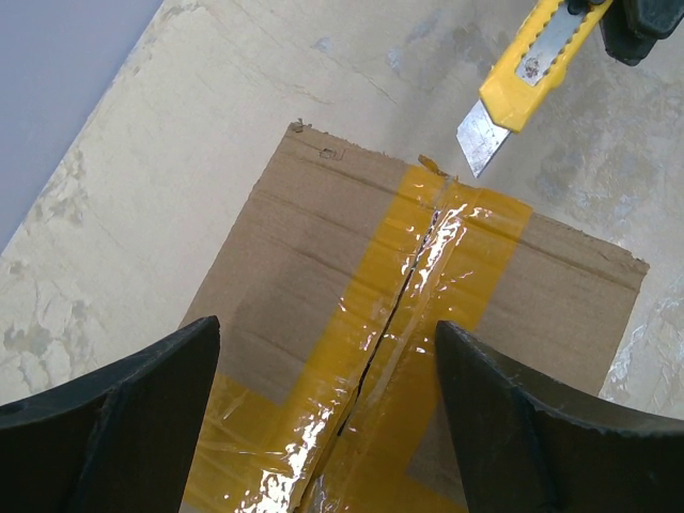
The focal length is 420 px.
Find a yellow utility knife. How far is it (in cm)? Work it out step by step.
Location: (552, 34)
Opposite edges: (500, 58), (548, 91)
Size in pixels = √((548 - 500)² + (91 - 58)²) = 58 px
True size ≈ 2.2 cm
Distance from the camera = focal length · true size / size in pixels = 420 · 2.2 / 58 = 15.9 cm
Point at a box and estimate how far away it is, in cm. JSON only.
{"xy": [355, 246], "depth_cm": 16.3}
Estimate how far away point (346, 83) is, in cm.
37.8
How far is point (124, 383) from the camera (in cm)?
8.7
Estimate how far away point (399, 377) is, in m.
0.152
